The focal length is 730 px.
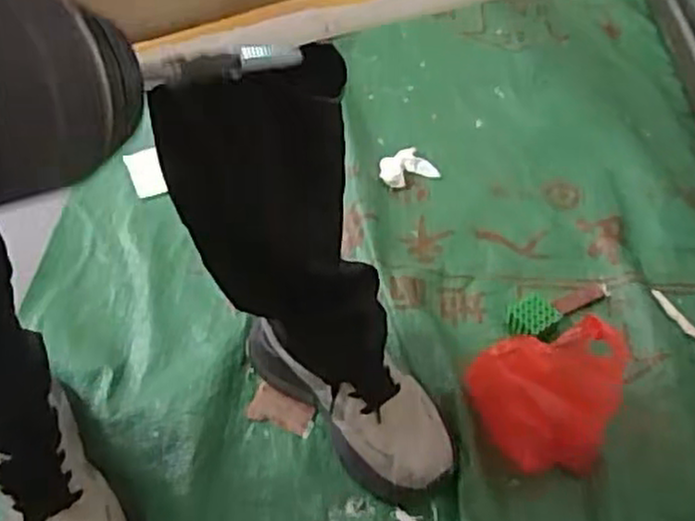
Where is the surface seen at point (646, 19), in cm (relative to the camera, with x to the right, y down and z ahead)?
(53.5, -43.2, 131.4)

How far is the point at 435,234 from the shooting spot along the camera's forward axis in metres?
0.991

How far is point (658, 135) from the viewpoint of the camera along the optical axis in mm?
1148

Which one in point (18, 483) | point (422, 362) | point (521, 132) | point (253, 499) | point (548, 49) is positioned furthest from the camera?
point (548, 49)

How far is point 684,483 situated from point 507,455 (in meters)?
0.183

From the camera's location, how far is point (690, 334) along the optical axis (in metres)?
0.875

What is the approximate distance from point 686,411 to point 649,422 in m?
0.044

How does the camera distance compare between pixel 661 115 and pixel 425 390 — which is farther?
pixel 661 115

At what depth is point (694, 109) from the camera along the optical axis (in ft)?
3.807

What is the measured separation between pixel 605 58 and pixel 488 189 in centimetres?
40.7

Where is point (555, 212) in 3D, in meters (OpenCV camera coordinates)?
(0.293, -0.067, 1.035)

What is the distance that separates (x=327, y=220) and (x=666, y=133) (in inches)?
27.59

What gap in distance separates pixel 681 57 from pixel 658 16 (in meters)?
0.113

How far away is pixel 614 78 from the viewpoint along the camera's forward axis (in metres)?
1.248

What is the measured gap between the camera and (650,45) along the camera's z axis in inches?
50.24

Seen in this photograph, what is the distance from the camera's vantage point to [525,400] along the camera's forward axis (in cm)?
72.7

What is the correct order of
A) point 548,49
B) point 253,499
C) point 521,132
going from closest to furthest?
1. point 253,499
2. point 521,132
3. point 548,49

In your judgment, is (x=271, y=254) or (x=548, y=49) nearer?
(x=271, y=254)

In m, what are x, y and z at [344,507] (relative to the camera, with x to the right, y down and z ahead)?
(-0.003, 0.247, 0.735)

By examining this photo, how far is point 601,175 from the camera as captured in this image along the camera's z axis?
1.075 metres

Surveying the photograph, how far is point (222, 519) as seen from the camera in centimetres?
72.0

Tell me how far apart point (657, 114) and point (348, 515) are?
0.831 m
